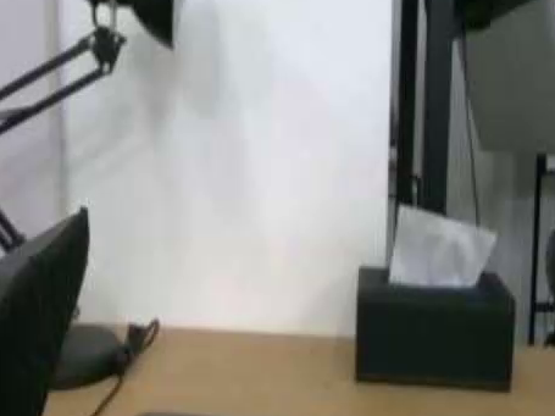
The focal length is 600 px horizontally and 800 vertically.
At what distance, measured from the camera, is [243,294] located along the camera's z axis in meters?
0.97

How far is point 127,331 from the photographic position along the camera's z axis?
0.89 metres

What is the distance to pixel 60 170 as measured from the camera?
0.96 m

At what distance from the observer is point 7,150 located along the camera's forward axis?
37.60 inches

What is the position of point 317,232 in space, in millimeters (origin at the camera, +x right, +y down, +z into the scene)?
(62, 29, 942)

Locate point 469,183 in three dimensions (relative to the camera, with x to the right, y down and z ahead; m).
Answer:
(0.980, -0.093, 3.094)

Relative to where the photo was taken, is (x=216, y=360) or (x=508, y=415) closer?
(x=508, y=415)

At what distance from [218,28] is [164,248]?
27.8 centimetres

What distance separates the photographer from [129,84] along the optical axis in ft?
3.15

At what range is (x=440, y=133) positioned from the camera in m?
1.02

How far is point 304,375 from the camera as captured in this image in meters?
0.81

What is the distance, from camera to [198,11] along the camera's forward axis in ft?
3.07

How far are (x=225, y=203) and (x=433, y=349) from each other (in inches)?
14.65

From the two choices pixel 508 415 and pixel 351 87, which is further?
pixel 351 87

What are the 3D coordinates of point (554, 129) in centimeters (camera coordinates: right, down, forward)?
(88.0, -18.6, 192.4)

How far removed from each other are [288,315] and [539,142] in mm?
1377

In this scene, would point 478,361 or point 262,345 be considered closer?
point 478,361

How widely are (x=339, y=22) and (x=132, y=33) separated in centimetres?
32.6

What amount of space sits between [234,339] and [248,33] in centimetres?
35.6

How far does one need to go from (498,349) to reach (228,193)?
43.8 centimetres

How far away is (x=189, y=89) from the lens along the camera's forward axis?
0.95m
